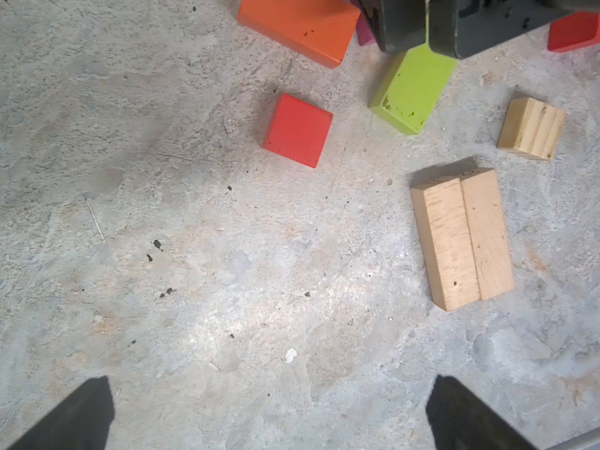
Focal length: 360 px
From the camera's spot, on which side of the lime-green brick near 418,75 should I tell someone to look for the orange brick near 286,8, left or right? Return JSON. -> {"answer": "left"}
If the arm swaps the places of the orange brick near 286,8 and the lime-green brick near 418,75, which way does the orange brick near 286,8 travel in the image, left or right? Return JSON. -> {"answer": "right"}
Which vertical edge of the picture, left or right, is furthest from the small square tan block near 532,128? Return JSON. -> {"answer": "left"}
